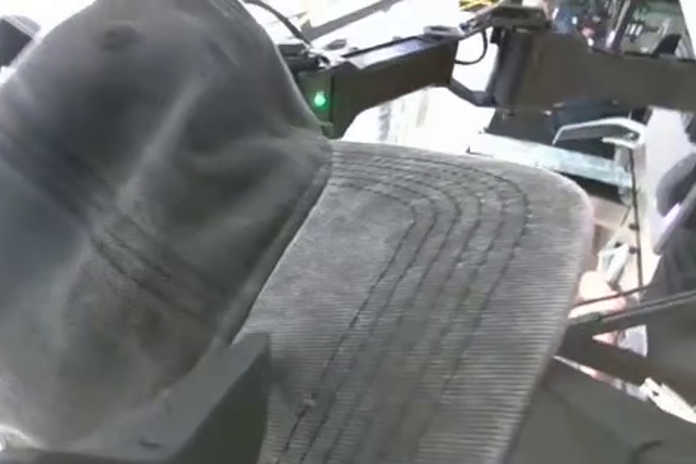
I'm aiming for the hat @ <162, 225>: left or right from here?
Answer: left
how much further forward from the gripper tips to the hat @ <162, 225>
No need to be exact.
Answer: ~0.03 m
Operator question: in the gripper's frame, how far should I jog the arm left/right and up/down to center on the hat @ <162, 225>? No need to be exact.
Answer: left: 0.06 m, up: 0.02 m
